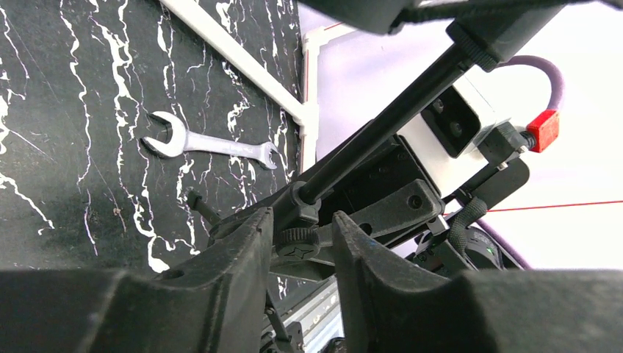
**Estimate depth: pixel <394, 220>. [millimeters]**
182 millimeters

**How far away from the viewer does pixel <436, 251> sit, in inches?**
9.8 inches

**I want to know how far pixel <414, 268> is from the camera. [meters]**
0.083 meters

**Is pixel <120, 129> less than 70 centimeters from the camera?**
yes

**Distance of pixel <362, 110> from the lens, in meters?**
0.627 meters

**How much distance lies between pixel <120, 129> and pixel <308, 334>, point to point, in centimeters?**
43.0 centimeters

